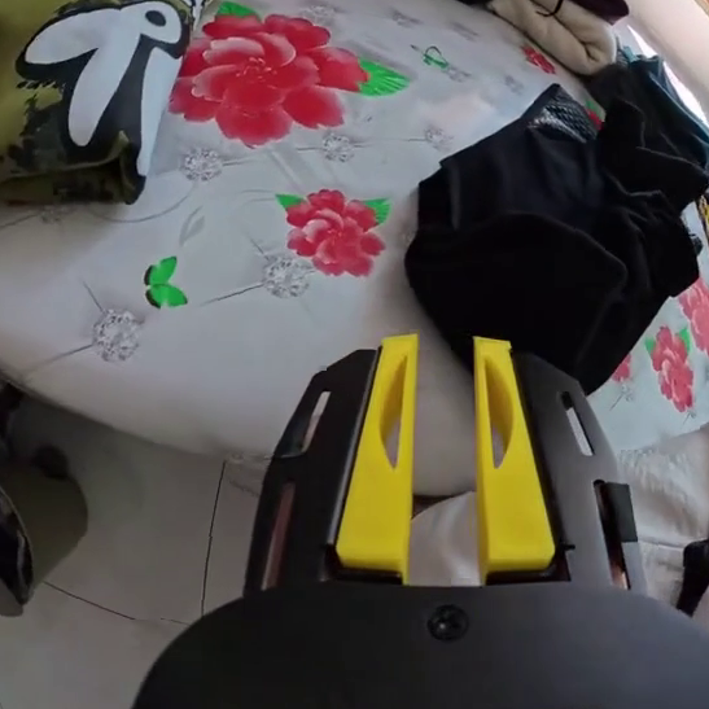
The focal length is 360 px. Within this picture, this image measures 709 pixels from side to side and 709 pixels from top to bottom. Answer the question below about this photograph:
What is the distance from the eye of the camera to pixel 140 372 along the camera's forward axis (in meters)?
0.226

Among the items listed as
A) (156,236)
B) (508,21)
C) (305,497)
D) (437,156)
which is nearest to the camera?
(305,497)

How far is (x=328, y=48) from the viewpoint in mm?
323

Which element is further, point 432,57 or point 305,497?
point 432,57

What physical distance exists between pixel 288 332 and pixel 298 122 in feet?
0.650

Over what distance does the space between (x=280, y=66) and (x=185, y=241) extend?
0.214 meters

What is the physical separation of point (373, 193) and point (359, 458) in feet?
0.916

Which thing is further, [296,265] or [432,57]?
[432,57]

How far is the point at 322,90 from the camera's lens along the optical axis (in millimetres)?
312

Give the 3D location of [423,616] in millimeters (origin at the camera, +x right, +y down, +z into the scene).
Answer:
(8, 41, 48)

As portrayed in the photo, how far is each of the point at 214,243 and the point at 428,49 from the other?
0.388 metres

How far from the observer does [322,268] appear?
0.277m

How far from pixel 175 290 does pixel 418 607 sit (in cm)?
24.9

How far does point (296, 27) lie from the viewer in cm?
31.6

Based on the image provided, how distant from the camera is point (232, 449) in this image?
0.780 feet

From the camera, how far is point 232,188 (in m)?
0.269

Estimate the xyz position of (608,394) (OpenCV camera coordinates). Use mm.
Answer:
(276, 49, 330)

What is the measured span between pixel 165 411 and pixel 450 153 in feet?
1.166

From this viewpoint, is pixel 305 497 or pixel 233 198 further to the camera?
pixel 233 198

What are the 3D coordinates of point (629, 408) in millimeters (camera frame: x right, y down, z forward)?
(313, 69, 334)

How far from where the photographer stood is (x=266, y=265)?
0.870ft

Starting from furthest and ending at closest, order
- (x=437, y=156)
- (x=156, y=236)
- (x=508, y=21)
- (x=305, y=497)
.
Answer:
(x=508, y=21) > (x=437, y=156) > (x=156, y=236) > (x=305, y=497)

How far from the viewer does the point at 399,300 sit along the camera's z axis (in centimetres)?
29.0
